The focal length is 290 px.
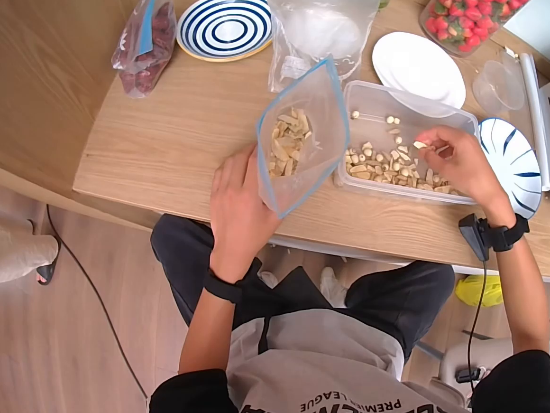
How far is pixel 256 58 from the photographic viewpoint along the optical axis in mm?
438

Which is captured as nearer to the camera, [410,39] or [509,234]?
[509,234]

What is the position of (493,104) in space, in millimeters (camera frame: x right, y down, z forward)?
(443, -224, 455)

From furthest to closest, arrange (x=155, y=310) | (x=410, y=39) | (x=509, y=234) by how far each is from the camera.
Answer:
1. (x=155, y=310)
2. (x=410, y=39)
3. (x=509, y=234)

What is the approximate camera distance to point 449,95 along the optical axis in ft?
1.438

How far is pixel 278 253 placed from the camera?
1222 mm

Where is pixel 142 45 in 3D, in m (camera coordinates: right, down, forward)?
(-0.175, -0.195, 0.295)

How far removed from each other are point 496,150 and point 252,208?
460mm

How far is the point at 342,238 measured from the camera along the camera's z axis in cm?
39.0

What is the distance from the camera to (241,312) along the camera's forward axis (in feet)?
1.823

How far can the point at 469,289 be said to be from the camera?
1.173 meters

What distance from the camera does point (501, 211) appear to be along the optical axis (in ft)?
0.910

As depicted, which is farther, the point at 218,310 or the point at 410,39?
the point at 410,39

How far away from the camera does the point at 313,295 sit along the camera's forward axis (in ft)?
2.112

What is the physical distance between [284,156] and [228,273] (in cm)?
16.0

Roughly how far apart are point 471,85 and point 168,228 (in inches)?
29.44

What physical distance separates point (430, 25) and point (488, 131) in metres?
0.256

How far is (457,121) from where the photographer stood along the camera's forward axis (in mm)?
417

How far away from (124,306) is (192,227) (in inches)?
31.40

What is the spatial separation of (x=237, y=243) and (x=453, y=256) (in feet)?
1.066

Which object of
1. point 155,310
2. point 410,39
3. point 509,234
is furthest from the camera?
point 155,310

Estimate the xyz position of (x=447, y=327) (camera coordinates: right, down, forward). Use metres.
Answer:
(0.870, 0.638, 1.225)

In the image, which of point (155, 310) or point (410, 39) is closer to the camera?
point (410, 39)
